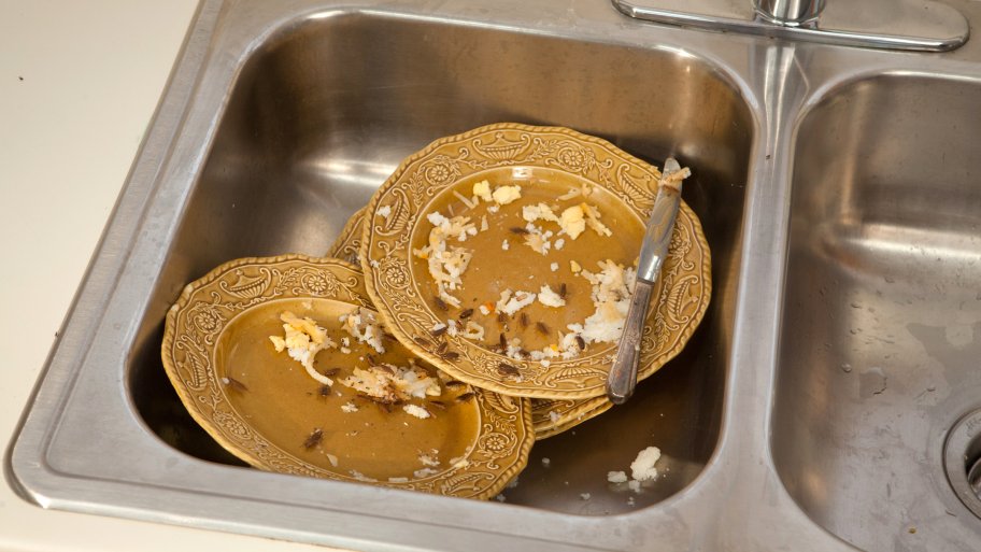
Query: Longest dimension, the dirty dish at [336, 410] vs the stack of plate: which is greater?
Result: I'd go with the stack of plate.
Query: How far from the camera would you say the stack of plate is (centimeters)?
Result: Maybe 109 cm.
